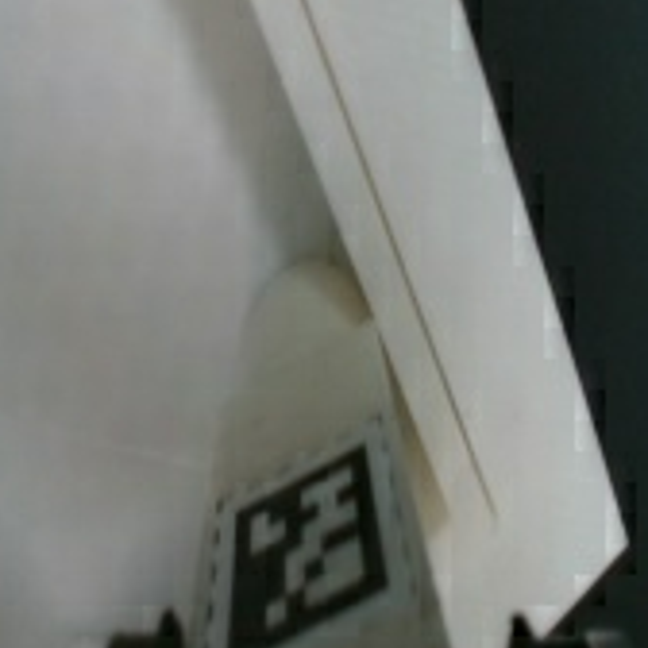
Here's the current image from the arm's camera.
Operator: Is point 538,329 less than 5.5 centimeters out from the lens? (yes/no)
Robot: No.
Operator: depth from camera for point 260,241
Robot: Approx. 13.2 centimeters.
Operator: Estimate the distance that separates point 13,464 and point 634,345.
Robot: Approx. 14.7 centimeters.
